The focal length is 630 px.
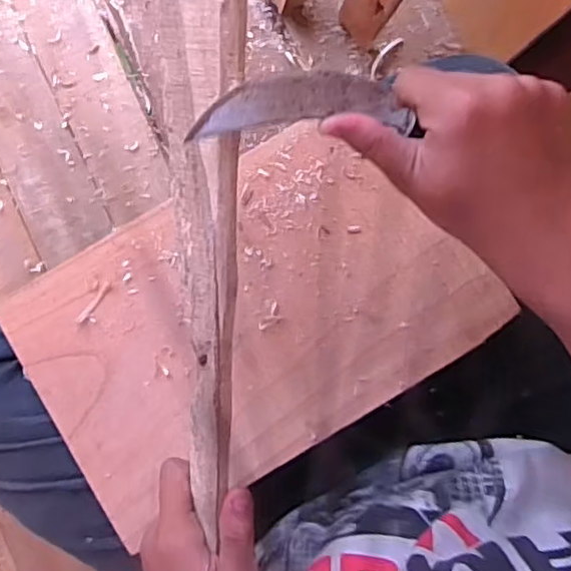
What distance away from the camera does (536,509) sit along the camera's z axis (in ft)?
1.426

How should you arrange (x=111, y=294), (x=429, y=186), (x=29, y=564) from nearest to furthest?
(x=429, y=186) < (x=111, y=294) < (x=29, y=564)

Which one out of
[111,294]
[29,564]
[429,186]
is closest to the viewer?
[429,186]

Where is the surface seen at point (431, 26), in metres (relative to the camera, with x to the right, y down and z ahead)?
(0.155, -0.275, 0.664)

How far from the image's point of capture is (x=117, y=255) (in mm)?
456

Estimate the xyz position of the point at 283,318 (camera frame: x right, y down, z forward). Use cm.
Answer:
(-0.2, 2.3, 46.6)

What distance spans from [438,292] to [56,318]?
278 millimetres

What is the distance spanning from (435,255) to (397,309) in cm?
4.8

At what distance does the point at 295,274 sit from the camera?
464 millimetres

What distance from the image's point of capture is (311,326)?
466 mm

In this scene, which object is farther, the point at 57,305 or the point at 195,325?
the point at 57,305

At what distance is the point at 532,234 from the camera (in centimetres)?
31.4

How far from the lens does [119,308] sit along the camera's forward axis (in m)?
0.459

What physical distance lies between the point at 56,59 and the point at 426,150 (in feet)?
1.746

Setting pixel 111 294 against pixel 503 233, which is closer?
pixel 503 233

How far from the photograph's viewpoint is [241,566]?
0.375m

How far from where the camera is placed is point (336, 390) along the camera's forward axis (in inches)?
18.31

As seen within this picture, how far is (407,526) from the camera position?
418mm

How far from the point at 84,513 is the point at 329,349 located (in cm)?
23.8

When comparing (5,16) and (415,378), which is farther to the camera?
(5,16)

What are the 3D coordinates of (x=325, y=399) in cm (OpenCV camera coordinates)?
(2.7, 8.0, 46.5)

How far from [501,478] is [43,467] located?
33.2 centimetres

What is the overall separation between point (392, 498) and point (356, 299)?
0.136 m
